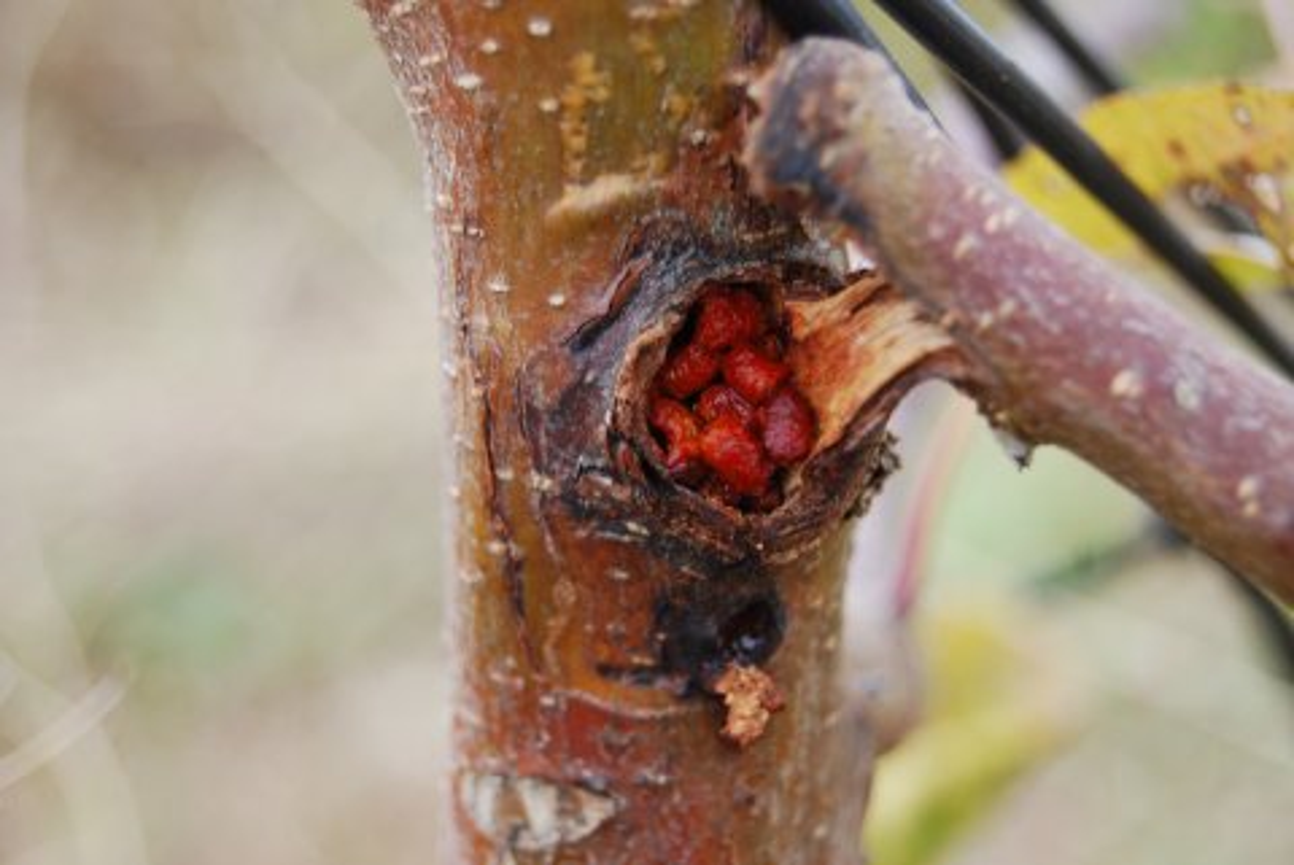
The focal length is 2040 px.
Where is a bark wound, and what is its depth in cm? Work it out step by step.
Pixel: (688, 521)
Edges: (667, 688), (764, 235)
Apparent span = √((764 - 667)² + (688 - 235)²) = 463 px
True span ≈ 3.4 cm
Distance = focal length × true span / apparent span = 2040 × 3.4 / 463 = 15.0 cm
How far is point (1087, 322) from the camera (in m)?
0.126
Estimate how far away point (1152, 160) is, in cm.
20.5
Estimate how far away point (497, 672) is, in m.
0.171
